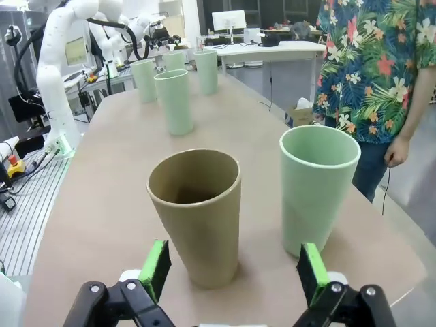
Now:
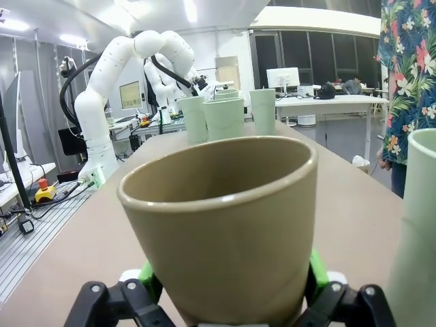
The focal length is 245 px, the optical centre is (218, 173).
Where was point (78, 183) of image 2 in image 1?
[46, 153]
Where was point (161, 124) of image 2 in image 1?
[109, 78]
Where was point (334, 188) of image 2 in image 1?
[264, 143]
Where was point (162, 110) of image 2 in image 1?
[108, 64]
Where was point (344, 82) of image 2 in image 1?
[292, 24]
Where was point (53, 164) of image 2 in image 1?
[16, 137]
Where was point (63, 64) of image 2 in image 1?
[8, 33]
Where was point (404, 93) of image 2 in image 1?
[333, 59]
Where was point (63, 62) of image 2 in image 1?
[8, 31]
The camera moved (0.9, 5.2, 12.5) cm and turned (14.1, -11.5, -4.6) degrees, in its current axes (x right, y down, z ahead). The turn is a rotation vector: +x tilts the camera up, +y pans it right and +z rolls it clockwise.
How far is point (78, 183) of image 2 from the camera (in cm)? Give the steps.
Same point in image 1: (46, 153)
Lens distortion: too large to triangulate
Estimated depth ≈ 85.0 cm
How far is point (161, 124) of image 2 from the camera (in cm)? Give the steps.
Same point in image 1: (109, 78)
Lens distortion: too large to triangulate
Estimated depth ≈ 234.3 cm
